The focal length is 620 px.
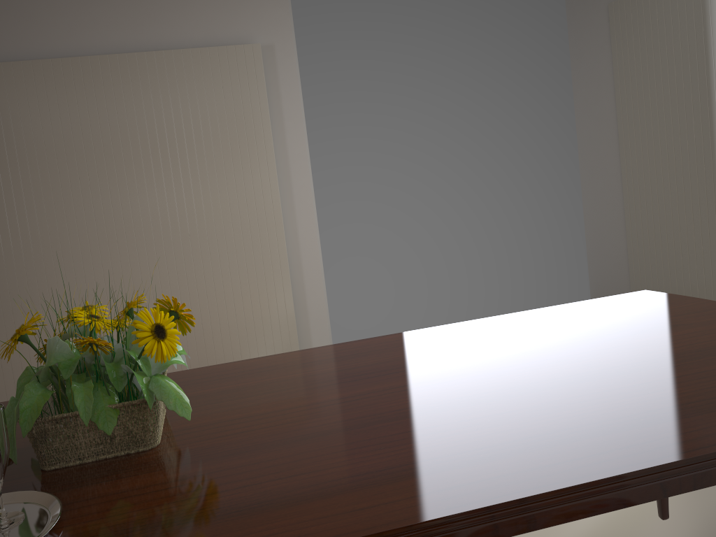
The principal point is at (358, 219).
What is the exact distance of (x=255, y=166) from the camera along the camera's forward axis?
12.2ft

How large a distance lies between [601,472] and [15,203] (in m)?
3.54

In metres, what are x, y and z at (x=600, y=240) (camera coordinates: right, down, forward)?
(1.62, 0.14, 4.14)

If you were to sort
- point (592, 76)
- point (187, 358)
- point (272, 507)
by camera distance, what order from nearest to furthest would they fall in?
point (272, 507), point (187, 358), point (592, 76)

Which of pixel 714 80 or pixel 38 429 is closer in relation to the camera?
pixel 38 429

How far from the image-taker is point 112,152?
356cm

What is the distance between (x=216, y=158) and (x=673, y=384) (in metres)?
3.09

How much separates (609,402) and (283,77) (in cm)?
321

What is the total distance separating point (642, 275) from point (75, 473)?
3558 mm

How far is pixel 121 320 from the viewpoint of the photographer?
996mm

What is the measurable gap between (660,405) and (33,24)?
3717mm

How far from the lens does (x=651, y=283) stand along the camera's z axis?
12.0 feet

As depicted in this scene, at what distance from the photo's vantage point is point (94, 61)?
11.5 ft

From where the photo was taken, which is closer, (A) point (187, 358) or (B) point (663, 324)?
(B) point (663, 324)

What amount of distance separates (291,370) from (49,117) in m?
2.89

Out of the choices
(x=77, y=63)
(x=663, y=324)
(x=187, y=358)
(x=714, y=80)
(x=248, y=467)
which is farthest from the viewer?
(x=187, y=358)

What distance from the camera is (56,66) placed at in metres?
3.47

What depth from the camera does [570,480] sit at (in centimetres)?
72

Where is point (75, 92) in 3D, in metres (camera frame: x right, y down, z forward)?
(-1.60, -0.71, 3.50)

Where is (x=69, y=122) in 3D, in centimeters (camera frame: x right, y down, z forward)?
(-163, -55, 350)

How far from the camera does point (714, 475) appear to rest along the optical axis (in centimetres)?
75

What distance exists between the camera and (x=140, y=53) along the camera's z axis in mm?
3556

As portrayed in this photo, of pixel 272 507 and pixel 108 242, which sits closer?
pixel 272 507
